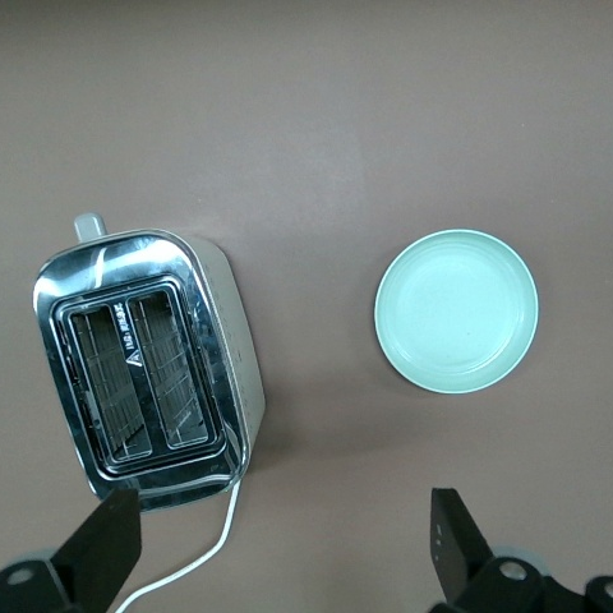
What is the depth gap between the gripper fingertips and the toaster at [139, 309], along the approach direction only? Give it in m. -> 0.280
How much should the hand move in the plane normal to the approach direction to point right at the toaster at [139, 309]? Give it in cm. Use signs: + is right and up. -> (-14.9, 4.0)
